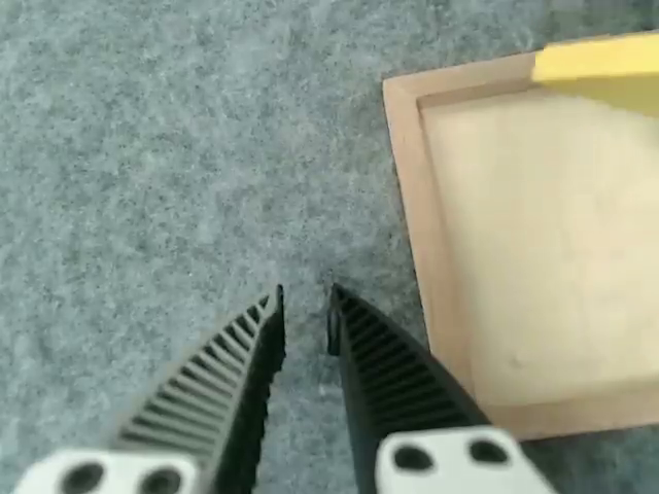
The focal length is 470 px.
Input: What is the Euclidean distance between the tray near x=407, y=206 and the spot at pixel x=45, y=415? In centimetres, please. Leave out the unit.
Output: 12.9
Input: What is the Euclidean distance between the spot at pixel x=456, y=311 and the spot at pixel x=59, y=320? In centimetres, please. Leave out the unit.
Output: 12.3
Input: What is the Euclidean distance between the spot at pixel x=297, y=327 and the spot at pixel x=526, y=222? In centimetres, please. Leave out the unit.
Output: 7.7
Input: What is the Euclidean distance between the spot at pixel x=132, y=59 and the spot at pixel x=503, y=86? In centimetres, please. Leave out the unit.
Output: 12.3
